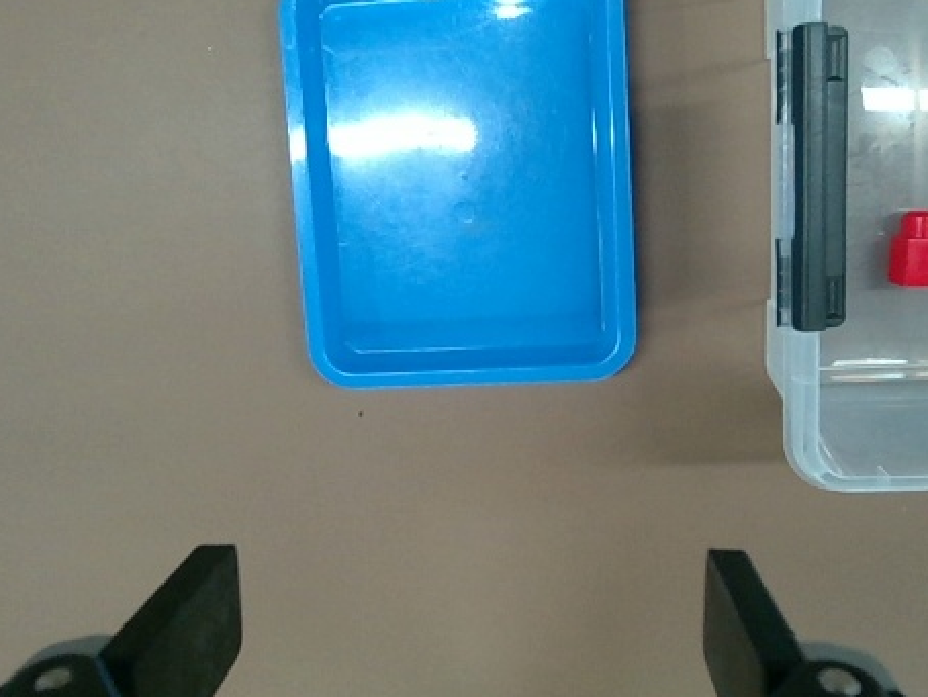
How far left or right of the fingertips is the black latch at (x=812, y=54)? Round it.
18 cm to the right
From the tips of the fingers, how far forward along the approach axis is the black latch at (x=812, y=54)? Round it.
30 cm
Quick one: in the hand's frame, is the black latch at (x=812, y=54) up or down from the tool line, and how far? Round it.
17 cm up
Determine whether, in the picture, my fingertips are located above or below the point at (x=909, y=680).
above
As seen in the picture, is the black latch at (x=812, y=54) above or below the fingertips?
above
